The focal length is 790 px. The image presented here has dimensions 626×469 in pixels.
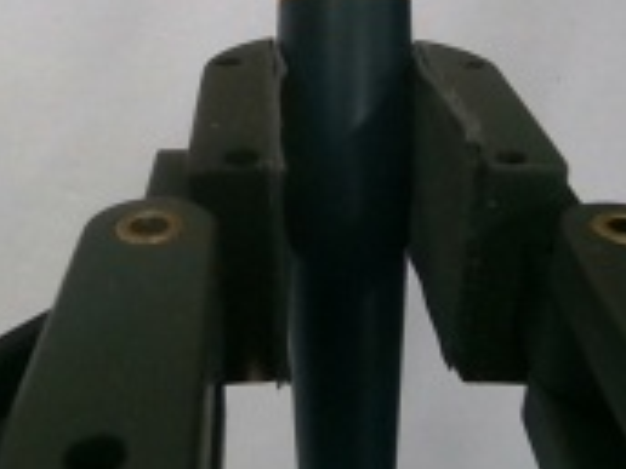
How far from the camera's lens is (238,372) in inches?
3.20

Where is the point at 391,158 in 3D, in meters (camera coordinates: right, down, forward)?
(0.009, -0.009, 0.094)

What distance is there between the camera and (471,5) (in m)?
0.26

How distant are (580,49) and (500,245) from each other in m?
0.20

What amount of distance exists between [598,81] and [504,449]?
0.12m

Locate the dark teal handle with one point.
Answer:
(347, 201)

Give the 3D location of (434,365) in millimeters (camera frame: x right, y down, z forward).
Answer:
(31, 33, 201)

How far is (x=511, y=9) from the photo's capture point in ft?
0.85

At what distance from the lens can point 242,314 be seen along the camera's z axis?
7.9 centimetres

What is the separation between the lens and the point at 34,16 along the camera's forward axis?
23.6 cm

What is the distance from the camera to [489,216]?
0.08 m

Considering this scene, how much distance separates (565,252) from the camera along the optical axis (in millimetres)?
74

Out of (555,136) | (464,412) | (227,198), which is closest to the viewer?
(227,198)

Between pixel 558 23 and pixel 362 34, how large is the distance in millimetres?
191

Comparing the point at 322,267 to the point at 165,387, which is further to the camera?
the point at 322,267

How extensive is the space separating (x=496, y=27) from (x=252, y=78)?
0.18m

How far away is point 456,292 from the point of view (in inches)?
3.28

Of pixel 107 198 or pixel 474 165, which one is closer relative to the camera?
pixel 474 165
